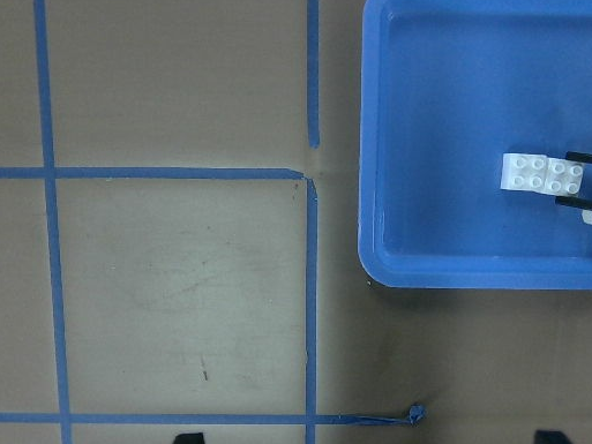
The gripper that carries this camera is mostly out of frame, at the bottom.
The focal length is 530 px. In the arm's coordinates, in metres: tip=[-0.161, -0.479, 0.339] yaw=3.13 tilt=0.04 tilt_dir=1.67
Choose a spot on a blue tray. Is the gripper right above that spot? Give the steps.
Blue tray: pixel (487, 65)
Spot straight below the gripper: (342, 252)
Offset right in the image ≈ 0.130 m
Offset up in the image ≈ 0.170 m
Image right, in the arm's axes = (cos(yaw), sin(yaw)) = (cos(3.13), sin(3.13)) = (-1.000, 0.012)
Image up, in the arm's axes = (-sin(yaw), cos(yaw)) = (-0.012, -1.000)
Move = offset right × image right + offset up × image up = 0.130 × (-1.000, 0.012) + 0.170 × (-0.012, -1.000) = (-0.132, -0.168) m
Goal = tip + move = (-0.161, -0.479) + (-0.132, -0.168) = (-0.293, -0.647) m
Distance to move = √((-0.132)² + (-0.168)²) = 0.214 m
Lined up (within 0.02 m)? 0.214 ≥ 0.02, so no
